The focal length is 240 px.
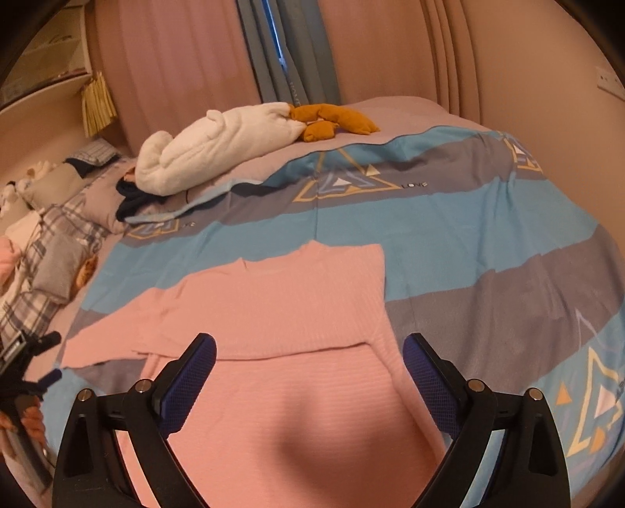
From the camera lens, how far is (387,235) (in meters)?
0.376

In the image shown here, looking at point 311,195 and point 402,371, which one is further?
point 311,195

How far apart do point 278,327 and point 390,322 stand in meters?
0.133

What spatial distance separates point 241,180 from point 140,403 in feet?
1.962

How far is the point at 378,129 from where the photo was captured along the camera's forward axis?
0.700 meters

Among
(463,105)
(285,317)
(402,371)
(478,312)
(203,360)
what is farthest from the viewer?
(463,105)

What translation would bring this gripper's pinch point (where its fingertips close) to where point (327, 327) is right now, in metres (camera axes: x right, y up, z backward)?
(0.017, -0.029, -0.137)

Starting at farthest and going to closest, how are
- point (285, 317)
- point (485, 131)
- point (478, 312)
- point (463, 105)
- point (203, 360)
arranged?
point (463, 105)
point (485, 131)
point (285, 317)
point (478, 312)
point (203, 360)

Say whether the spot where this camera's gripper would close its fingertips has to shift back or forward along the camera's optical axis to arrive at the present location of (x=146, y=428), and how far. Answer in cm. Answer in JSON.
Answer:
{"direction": "back", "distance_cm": 8.3}

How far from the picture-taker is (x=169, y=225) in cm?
63.8

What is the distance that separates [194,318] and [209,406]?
148 millimetres

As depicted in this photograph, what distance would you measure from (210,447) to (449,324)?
0.959 feet

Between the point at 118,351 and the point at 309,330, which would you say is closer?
the point at 309,330

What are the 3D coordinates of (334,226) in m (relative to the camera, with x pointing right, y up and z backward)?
(0.040, 0.076, -0.426)

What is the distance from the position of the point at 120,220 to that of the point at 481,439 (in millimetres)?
1019

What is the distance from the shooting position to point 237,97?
1.064 meters

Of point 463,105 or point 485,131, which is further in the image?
point 463,105

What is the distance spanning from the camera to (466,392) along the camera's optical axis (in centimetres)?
6.3

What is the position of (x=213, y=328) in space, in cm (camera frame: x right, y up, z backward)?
(-13.6, -8.2, -30.8)

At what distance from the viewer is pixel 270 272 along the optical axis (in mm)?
370

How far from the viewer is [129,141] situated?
1150 millimetres

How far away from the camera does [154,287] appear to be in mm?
395

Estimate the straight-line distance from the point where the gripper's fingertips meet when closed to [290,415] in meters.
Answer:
0.131

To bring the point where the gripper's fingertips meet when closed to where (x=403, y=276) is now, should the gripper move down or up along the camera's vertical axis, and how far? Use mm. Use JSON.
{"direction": "up", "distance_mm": 26}

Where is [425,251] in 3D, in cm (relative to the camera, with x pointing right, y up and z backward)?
(16.7, 2.5, -32.7)

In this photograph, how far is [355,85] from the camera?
39.66 inches

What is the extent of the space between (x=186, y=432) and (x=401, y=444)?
224 millimetres
